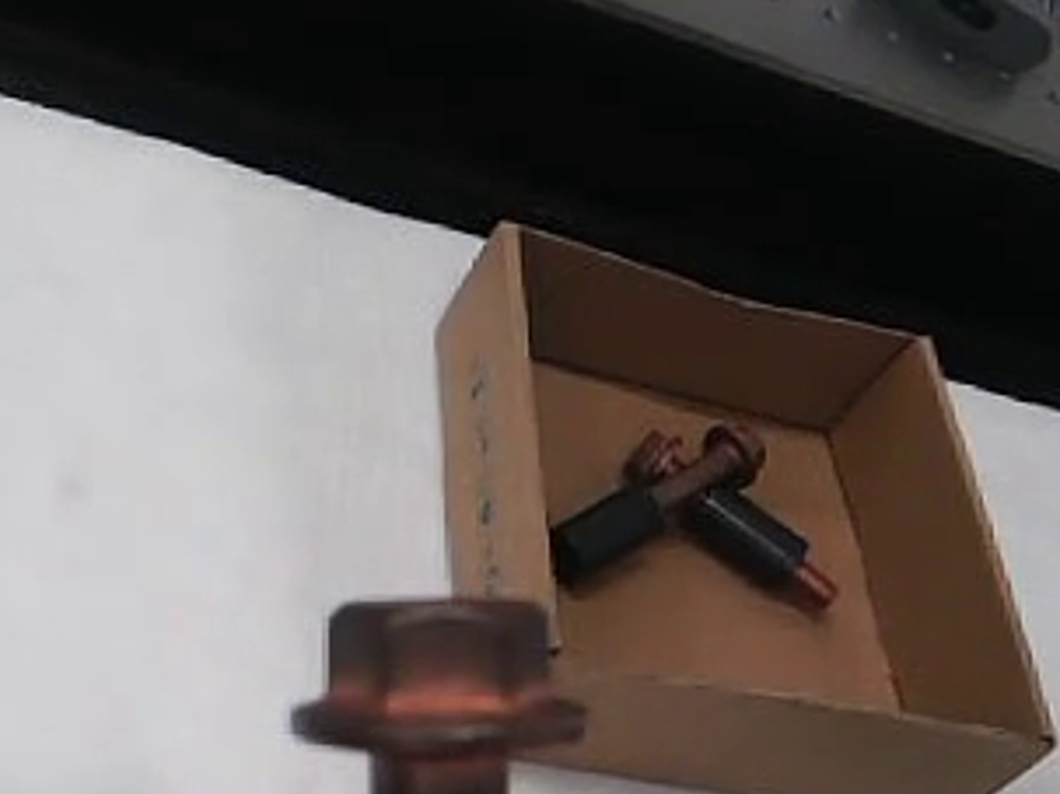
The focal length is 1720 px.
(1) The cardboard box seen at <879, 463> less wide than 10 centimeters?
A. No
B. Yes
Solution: A
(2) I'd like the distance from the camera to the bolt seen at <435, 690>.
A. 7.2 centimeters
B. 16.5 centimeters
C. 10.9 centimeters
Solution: C
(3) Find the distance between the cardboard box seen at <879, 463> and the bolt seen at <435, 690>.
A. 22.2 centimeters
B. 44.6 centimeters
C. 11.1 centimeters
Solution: B
